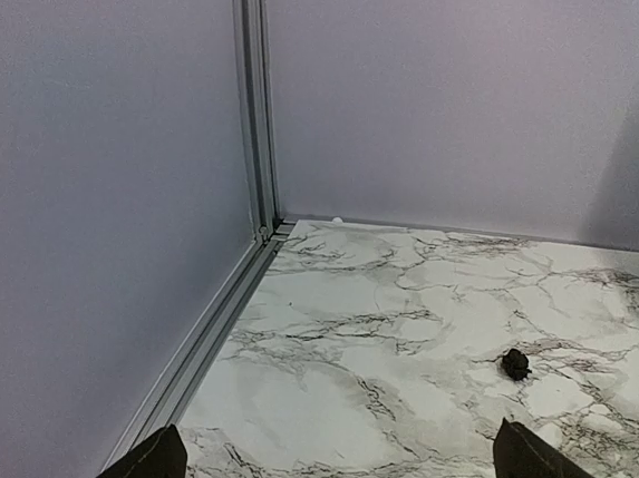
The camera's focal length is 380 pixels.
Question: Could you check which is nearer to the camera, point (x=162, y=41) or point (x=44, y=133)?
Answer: point (x=44, y=133)

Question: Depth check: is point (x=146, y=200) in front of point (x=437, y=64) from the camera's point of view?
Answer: yes

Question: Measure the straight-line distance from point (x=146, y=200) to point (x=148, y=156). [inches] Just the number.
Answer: 1.4

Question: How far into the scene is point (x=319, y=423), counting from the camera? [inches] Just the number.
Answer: 8.9

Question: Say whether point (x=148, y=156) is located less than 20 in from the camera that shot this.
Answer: yes

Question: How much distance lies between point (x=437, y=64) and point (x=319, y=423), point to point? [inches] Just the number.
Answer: 15.3

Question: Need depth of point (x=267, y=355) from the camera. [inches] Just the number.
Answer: 11.2

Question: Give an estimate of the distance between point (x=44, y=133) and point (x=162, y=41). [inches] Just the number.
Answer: 5.9

